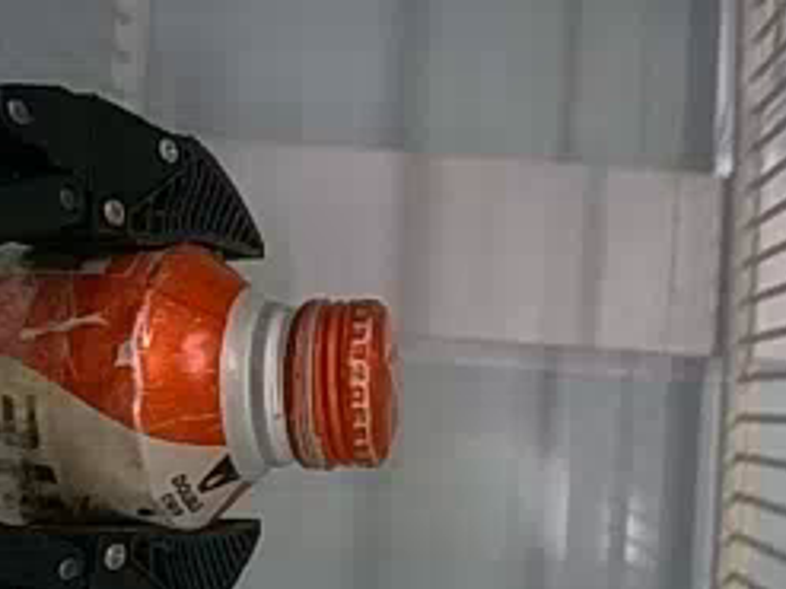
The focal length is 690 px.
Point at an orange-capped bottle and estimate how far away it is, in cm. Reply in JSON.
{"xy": [119, 383], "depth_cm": 13.1}
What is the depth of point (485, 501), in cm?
32.4
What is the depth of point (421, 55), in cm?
33.0
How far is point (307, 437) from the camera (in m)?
0.147
